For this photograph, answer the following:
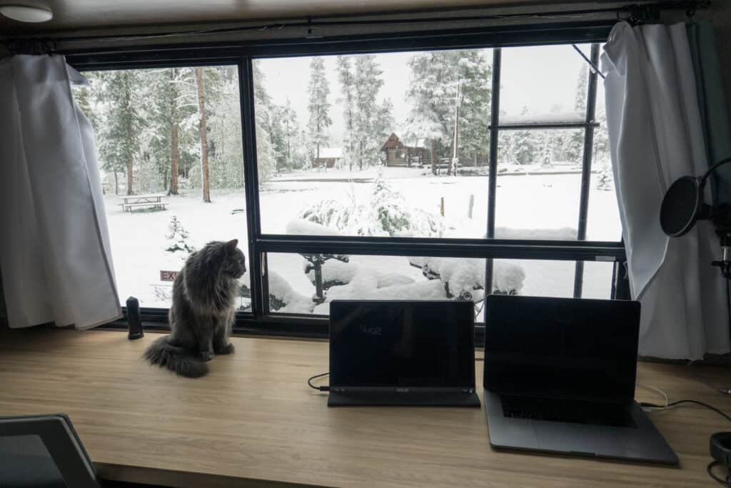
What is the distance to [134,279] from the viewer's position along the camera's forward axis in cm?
200

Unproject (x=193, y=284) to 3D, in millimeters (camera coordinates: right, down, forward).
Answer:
(-633, 147, 1550)

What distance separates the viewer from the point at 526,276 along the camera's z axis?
66.9 inches

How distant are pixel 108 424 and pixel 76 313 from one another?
76 cm

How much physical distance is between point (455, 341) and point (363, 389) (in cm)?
33

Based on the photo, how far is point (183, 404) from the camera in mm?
1303

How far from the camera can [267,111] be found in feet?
5.73

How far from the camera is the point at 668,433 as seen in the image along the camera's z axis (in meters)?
1.14

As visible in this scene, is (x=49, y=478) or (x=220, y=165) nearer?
(x=49, y=478)

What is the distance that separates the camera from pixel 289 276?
188 centimetres

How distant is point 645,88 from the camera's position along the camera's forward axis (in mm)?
1362

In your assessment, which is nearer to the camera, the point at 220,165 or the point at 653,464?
the point at 653,464

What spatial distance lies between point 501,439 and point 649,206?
2.98 ft

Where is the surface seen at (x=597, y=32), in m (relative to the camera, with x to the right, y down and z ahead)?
(0.82, -0.74, 1.48)

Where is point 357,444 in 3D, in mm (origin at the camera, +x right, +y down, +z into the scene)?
(-21, 523, 1101)

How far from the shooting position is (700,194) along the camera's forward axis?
1.14 m

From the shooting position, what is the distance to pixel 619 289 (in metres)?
1.60

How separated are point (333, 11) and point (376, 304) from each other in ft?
3.59

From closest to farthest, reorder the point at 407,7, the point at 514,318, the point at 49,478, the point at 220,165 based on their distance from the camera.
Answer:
the point at 49,478
the point at 514,318
the point at 407,7
the point at 220,165

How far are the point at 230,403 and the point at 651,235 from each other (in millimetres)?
1471

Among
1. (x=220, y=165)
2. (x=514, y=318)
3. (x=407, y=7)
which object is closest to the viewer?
(x=514, y=318)

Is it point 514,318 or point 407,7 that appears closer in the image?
point 514,318

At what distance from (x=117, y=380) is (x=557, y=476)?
4.58 ft
